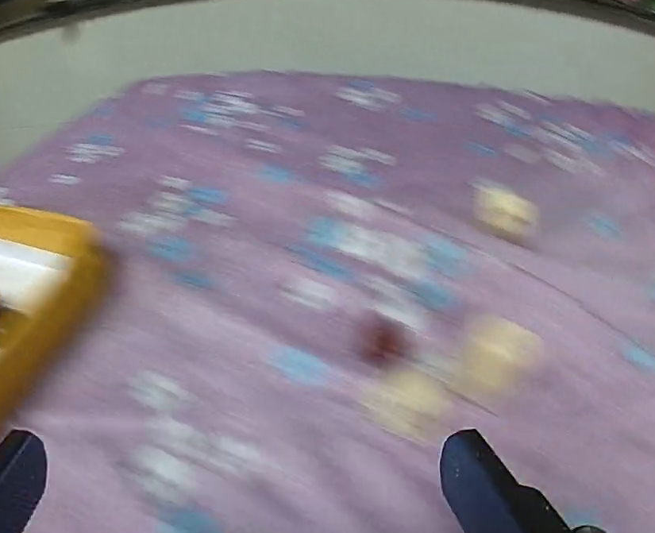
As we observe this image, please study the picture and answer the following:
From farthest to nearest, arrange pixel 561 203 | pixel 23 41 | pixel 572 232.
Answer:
1. pixel 23 41
2. pixel 561 203
3. pixel 572 232

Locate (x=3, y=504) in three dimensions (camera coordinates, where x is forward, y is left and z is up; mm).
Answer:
(69, 60, -45)

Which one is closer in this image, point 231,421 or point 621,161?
point 231,421

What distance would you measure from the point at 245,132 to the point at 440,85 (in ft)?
0.86

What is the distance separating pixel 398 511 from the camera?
0.582 feet

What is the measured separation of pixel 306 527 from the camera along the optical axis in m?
0.17

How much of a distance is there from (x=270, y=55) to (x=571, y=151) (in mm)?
985

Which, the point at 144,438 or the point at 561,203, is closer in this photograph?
the point at 144,438

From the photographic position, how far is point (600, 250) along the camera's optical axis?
307 mm

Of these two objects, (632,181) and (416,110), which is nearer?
(632,181)

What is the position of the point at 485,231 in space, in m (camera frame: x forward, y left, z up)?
(0.313, -0.105, 0.024)

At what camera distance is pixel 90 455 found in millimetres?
195

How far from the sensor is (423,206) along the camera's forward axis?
0.35m

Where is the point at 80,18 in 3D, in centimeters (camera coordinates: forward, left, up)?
(120.8, 70.8, 77.4)

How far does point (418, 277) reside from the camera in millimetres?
286

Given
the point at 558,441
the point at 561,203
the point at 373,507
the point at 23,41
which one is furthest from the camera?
the point at 23,41

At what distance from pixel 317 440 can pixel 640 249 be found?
0.27 metres

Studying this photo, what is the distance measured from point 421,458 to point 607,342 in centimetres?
12.7

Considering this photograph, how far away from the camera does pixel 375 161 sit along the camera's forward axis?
1.360 ft

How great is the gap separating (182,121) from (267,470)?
0.39 metres

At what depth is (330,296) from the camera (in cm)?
27.7

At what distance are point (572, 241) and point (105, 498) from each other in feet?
1.06

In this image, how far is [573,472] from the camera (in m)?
0.19
